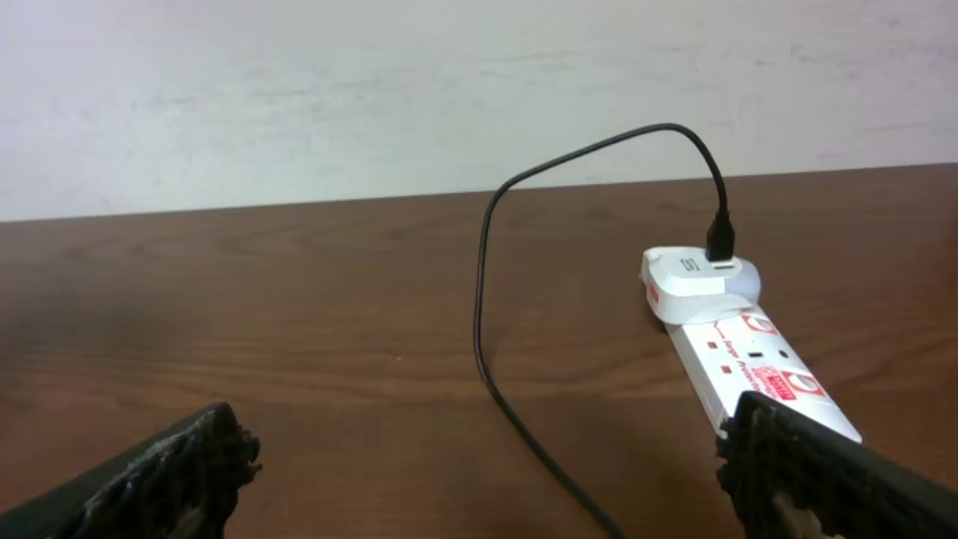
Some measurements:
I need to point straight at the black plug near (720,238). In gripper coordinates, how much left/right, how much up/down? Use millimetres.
Go 164 mm to the right and 47 mm down.
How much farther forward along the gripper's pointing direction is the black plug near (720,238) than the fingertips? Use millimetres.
233 mm in the pointing direction.
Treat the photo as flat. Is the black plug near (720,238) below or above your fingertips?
The black plug near (720,238) appears above the fingertips in the photo.
